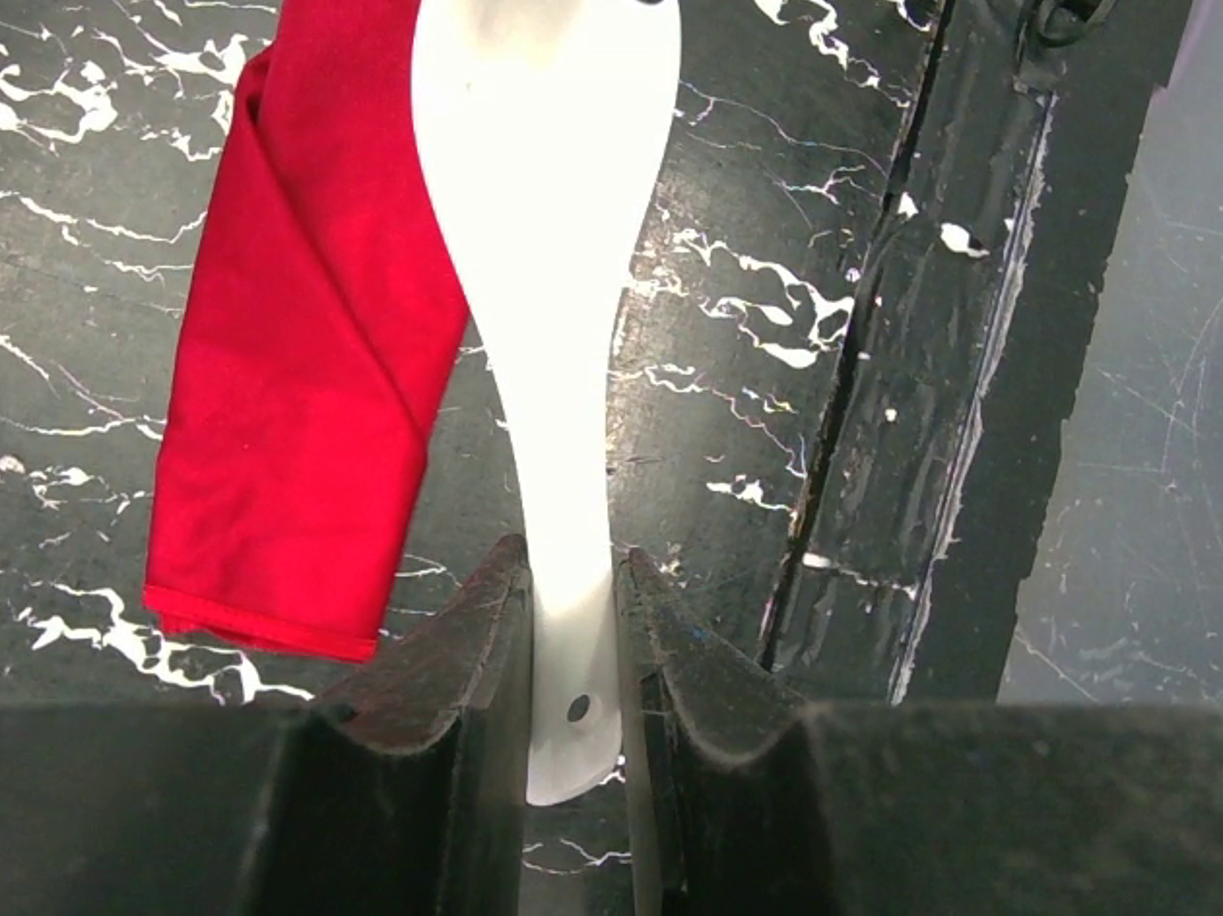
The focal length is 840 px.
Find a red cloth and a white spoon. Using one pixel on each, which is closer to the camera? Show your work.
Red cloth: pixel (327, 303), depth ~ 30.1 cm
White spoon: pixel (544, 80), depth ~ 12.1 cm
Compare the depths: 12.1 < 30.1
Answer: white spoon
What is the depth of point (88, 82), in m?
0.304
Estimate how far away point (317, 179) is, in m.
0.301
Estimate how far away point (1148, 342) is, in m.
0.422
